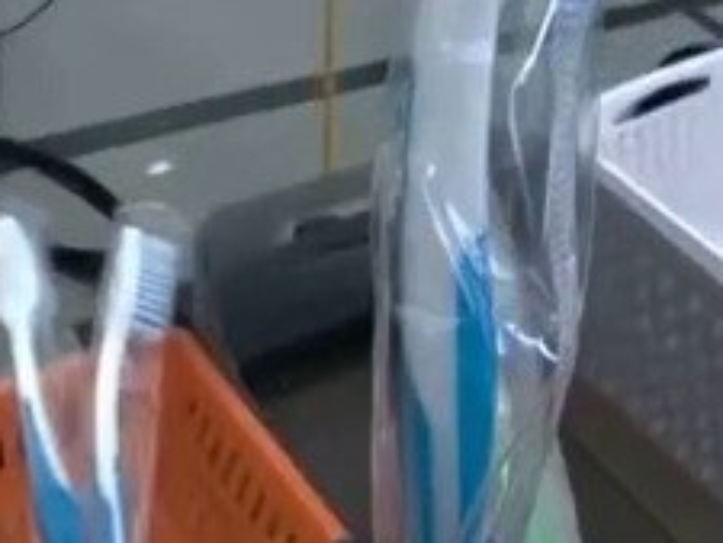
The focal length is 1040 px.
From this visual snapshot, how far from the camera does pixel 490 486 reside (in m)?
0.083

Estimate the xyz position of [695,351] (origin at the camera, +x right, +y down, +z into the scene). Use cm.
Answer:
(10.5, 2.6, 33.0)

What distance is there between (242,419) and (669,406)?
153 millimetres

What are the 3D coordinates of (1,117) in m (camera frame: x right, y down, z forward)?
(-0.624, -0.262, 1.822)

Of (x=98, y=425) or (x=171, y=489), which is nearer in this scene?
(x=98, y=425)

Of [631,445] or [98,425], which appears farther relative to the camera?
[631,445]

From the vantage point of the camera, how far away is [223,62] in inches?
82.26

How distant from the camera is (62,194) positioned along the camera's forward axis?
169.6 centimetres

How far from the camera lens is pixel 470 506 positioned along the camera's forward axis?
0.271 ft

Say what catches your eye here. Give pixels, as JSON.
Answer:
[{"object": "clear wrapper", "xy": [445, 358]}]

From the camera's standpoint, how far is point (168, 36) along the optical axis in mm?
2118

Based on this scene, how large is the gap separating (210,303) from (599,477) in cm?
15.2

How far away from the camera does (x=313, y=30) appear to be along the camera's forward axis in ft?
7.352

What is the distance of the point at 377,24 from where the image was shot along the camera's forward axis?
2312 millimetres

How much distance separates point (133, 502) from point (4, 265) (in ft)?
0.241

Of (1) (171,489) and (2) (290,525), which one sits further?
(1) (171,489)

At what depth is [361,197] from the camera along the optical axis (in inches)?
12.89

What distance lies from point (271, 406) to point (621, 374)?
0.394ft
